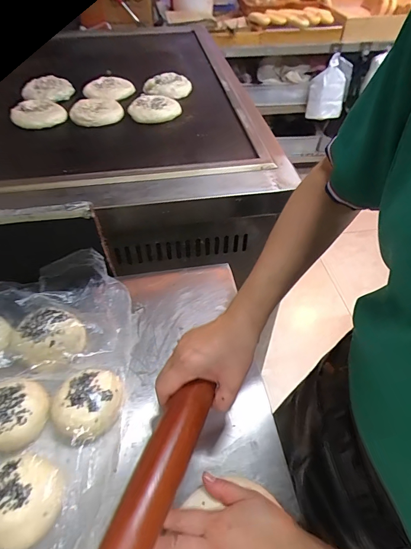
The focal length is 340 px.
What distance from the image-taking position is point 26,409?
1.300 feet

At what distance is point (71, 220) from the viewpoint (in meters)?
0.483

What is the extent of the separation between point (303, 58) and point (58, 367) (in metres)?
2.111

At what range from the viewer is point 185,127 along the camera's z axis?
0.808 m

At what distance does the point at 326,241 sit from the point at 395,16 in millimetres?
2145

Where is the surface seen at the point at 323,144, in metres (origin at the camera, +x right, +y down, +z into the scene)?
(0.777, -0.859, 2.238)

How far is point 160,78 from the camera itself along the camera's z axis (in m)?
0.959

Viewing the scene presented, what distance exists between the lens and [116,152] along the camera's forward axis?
0.789 meters

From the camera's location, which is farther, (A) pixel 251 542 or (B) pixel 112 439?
(B) pixel 112 439

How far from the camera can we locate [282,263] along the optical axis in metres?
0.381

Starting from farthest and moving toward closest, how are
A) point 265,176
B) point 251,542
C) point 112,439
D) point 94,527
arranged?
point 265,176, point 112,439, point 94,527, point 251,542

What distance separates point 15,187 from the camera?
2.120ft

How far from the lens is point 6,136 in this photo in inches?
32.65

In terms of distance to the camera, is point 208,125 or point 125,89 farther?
point 125,89

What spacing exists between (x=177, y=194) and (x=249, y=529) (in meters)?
0.491

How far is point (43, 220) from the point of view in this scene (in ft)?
1.549

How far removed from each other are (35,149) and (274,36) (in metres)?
1.471

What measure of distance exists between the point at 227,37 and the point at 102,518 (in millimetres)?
2007

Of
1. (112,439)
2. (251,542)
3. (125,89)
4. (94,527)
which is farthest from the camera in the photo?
(125,89)

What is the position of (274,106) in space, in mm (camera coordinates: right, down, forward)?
(398, -968, 1952)

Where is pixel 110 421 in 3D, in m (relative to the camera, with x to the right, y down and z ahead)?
(-0.115, 0.177, 0.410)

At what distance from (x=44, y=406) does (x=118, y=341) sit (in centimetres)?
12.6

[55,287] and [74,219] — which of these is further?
[55,287]
